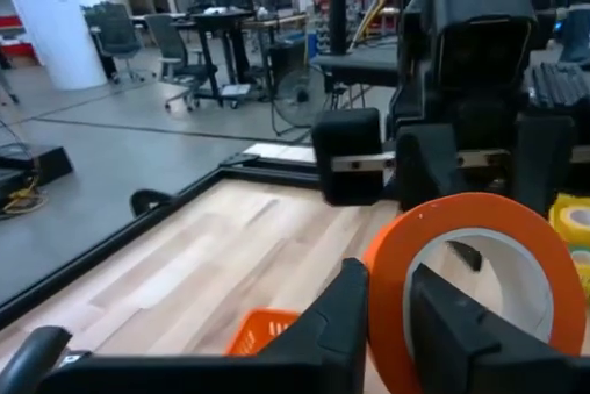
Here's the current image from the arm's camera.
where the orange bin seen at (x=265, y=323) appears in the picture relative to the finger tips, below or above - below
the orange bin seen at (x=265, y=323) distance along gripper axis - 23.1 cm
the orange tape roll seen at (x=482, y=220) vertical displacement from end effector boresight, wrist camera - up: 1.8 cm
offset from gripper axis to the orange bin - left: 10.2 cm / down: 18.7 cm
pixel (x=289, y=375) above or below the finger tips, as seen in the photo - below
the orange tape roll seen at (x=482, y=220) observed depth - 10.2 cm
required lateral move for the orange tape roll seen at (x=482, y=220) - right
